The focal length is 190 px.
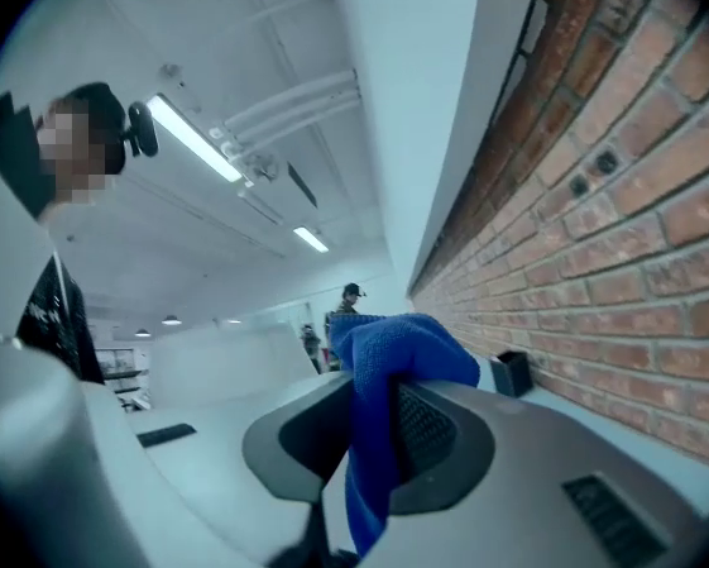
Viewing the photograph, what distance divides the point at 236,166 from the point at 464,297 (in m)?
2.327

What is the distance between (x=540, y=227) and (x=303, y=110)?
1872 millimetres

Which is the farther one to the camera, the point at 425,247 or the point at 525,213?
the point at 425,247

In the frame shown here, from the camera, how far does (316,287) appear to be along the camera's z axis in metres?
5.165

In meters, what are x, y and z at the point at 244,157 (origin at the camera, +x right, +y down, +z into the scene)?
(-1.166, -1.298, 1.639)

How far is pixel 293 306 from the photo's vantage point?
5.269 m

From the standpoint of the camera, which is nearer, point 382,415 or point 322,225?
point 382,415

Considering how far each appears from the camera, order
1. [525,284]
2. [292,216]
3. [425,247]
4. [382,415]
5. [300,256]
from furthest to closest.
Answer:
[300,256]
[292,216]
[425,247]
[525,284]
[382,415]

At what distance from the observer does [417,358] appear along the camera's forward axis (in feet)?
0.313

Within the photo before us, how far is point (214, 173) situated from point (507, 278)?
339.4 centimetres

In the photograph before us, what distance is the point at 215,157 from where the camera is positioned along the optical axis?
58.89 inches

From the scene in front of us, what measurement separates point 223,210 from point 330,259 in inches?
112.03

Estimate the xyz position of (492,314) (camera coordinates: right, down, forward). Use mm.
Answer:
(544, 124, 646)

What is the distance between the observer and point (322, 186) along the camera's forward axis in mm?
2903

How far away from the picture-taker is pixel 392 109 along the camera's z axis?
61.9cm

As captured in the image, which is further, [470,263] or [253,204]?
[253,204]

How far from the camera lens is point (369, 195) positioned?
3162 mm

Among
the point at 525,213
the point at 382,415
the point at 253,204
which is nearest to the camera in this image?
the point at 382,415

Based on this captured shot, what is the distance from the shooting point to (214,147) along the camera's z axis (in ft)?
4.585

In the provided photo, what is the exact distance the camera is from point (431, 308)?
1.989 m

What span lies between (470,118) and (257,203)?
2.640 metres

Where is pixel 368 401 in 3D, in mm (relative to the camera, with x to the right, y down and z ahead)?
(7, 62, 92)

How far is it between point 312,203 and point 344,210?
44.82 inches
